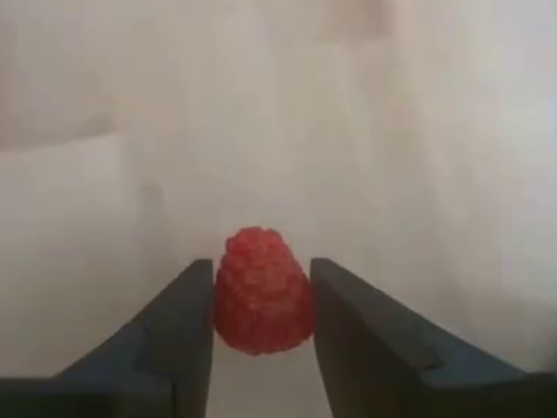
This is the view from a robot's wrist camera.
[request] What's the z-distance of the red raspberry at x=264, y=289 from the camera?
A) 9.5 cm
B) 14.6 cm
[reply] A
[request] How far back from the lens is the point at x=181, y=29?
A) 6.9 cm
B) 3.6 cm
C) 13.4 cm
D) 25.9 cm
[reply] C
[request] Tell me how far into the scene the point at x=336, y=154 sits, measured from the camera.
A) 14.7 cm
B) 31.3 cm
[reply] A
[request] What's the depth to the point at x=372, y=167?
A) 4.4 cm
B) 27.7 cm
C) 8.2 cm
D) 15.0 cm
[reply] D
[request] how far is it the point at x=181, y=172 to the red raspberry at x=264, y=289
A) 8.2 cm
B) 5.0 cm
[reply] B
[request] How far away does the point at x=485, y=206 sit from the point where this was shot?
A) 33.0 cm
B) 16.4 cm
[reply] B
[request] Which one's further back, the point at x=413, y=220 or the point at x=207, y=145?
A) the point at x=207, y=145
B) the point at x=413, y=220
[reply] B
